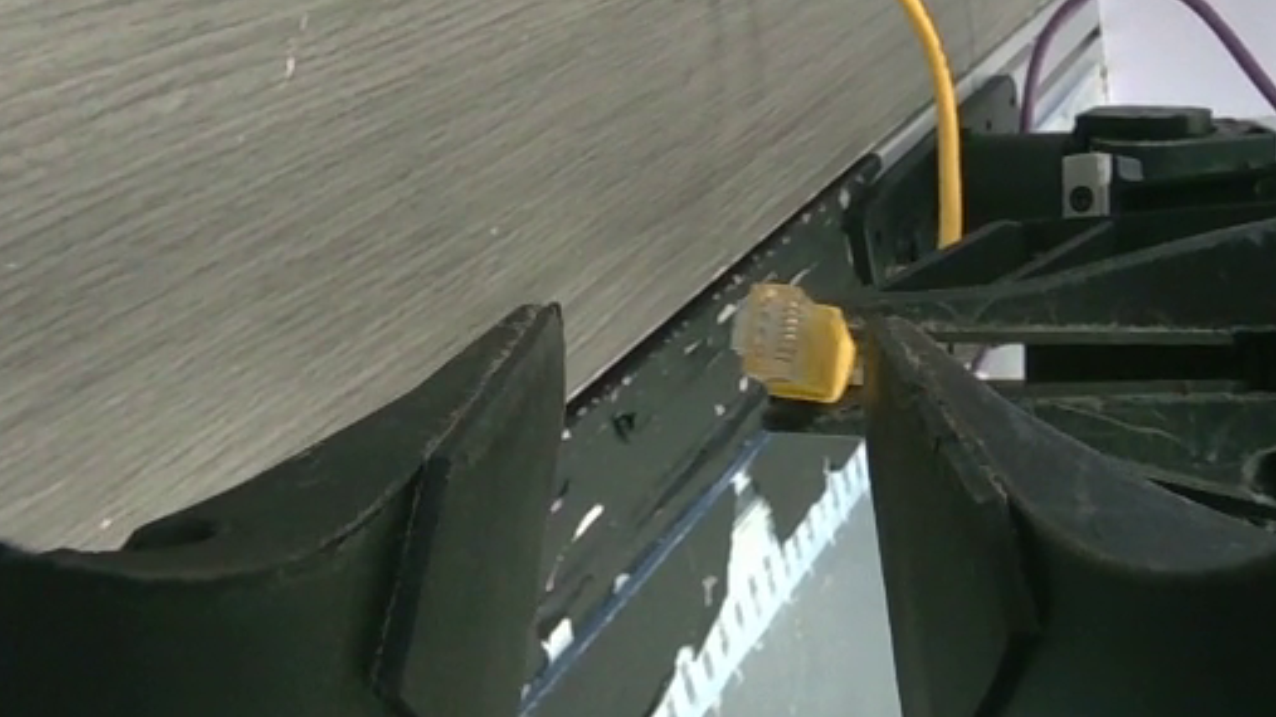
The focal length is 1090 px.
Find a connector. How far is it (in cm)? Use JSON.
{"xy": [791, 330], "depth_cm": 15.3}
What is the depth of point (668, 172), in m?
0.354
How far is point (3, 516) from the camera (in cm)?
19.1
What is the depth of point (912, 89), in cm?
51.6
